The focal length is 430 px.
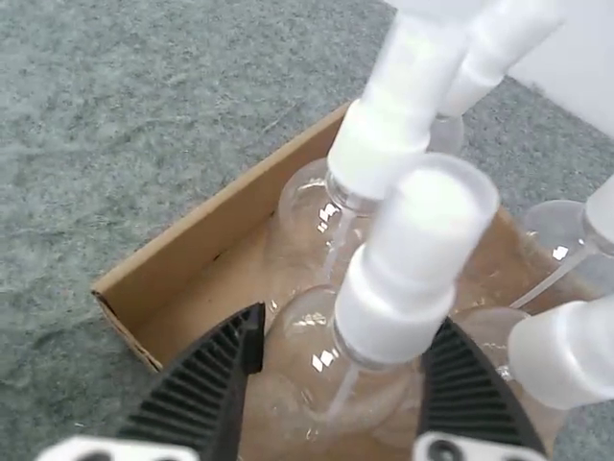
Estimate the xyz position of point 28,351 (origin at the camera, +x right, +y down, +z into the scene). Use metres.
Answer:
(-0.149, 0.062, 0.224)

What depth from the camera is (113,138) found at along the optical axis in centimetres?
29.3

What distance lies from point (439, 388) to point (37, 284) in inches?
9.27

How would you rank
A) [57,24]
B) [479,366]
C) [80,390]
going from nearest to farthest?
[479,366] → [80,390] → [57,24]

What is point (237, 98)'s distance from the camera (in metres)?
0.326

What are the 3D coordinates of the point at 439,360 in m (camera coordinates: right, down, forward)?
(0.028, 0.029, 0.098)

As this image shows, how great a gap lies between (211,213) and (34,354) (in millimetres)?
116

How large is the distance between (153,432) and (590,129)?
0.469 m

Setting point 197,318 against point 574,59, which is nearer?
point 197,318

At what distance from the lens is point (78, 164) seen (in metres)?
0.279

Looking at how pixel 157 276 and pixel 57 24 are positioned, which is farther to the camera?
pixel 57 24

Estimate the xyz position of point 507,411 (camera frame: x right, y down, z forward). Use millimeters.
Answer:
(36, 33, 81)

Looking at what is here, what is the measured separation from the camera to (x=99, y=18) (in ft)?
1.095

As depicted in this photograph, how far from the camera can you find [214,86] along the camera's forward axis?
0.327 metres

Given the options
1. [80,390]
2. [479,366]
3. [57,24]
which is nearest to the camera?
[479,366]

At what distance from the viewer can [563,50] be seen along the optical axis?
15.61 inches

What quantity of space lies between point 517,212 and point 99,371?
321 millimetres

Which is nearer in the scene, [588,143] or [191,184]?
[191,184]

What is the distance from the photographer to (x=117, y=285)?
19.6 centimetres

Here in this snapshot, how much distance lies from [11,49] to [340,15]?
26.4cm

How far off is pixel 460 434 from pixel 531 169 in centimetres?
35.8

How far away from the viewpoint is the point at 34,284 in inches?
9.47

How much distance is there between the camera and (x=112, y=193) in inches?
10.89
